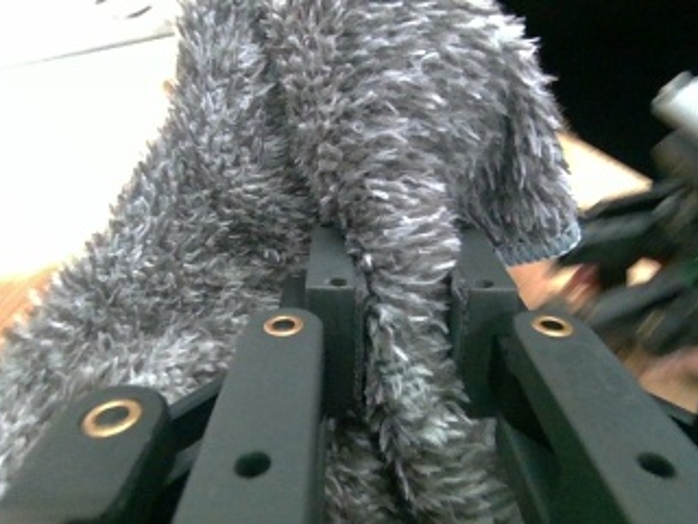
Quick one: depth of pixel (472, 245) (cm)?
9.4 cm
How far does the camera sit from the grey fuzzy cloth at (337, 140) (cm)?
9.5 cm
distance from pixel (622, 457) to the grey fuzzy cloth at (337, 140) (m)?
0.071 m
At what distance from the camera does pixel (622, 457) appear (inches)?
2.0 in
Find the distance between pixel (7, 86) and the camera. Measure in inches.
15.7 in
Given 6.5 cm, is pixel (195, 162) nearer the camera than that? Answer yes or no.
no
